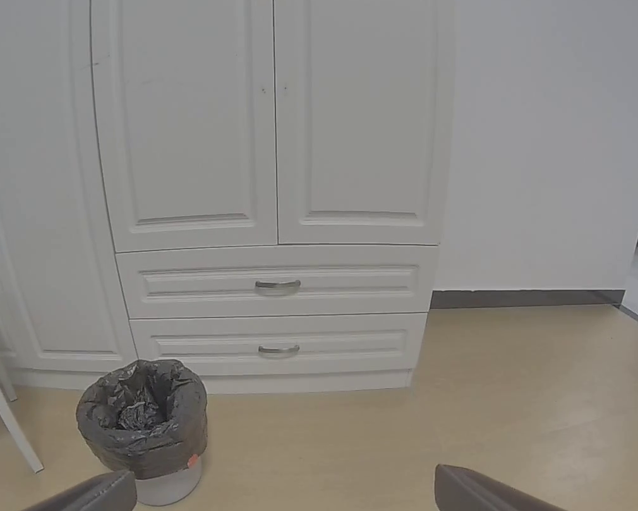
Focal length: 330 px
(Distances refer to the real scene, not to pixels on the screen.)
Prompt: What's the length of the vector from the point at (501, 112) to the point at (537, 218)?
Response: 0.518 meters

Prompt: Let me know the depth of the point at (537, 218).
Response: 1.429 meters

Prompt: What's the range from the camera to the point at (499, 412)?
Response: 0.837 meters

